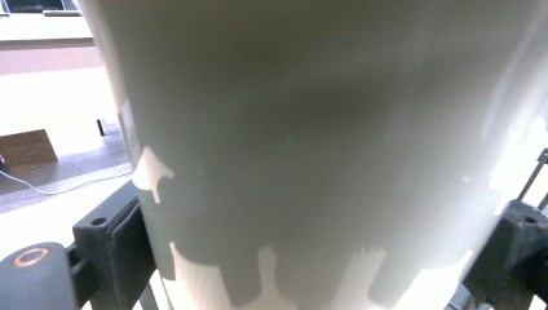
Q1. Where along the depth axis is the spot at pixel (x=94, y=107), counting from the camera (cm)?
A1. About 134.0cm

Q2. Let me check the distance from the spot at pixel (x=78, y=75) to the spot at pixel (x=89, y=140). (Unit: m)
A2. About 0.797m

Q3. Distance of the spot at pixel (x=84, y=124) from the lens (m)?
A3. About 2.103m

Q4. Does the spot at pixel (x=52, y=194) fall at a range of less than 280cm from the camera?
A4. Yes

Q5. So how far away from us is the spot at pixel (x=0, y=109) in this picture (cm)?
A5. About 113.6cm

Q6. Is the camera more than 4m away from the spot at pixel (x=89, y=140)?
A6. No

